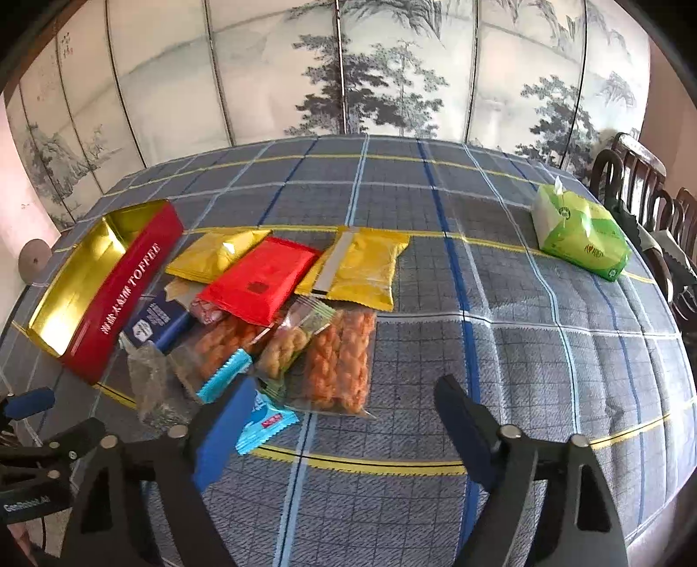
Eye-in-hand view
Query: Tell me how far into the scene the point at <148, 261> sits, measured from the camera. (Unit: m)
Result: That's 0.240 m.
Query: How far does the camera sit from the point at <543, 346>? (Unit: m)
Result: 0.173 m.
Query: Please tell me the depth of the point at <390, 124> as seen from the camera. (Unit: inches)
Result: The depth is 32.8 in.
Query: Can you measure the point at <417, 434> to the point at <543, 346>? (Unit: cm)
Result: 13.0 cm or so.
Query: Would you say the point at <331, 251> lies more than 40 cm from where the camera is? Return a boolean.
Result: false
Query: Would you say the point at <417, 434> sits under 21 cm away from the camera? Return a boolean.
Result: true
